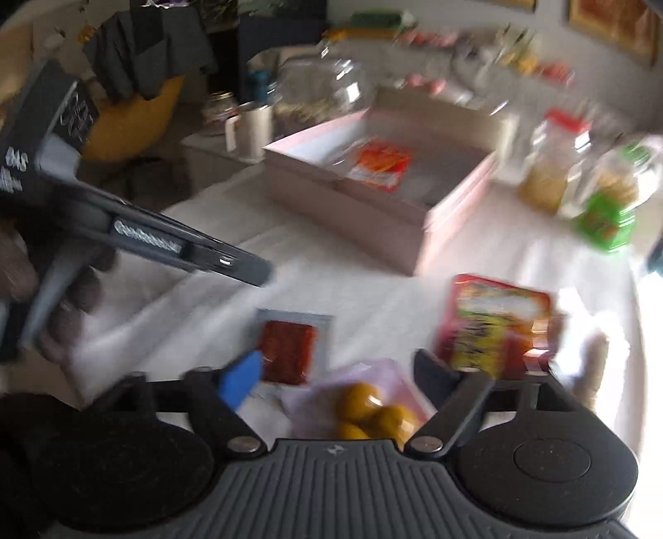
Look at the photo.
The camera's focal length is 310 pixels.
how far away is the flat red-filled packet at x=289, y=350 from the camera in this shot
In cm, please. The camera is 20.3 cm from the flat red-filled packet at x=289, y=350.
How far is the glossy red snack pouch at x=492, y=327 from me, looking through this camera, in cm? The depth is 22.1 cm.
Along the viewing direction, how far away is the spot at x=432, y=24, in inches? It's 63.1 in away.
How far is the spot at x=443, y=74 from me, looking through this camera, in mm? About 1662 mm.
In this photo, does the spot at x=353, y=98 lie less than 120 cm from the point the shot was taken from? Yes
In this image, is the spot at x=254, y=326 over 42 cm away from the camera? No
